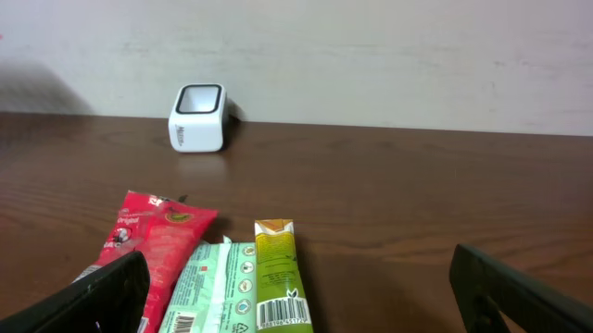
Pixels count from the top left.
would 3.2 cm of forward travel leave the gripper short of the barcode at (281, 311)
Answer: Yes.
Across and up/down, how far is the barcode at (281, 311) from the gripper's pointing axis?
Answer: Left 0.9 cm; down 10.1 cm.
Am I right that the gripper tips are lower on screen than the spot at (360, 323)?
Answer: No.
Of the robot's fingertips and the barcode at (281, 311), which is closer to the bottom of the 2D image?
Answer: The barcode at (281, 311).
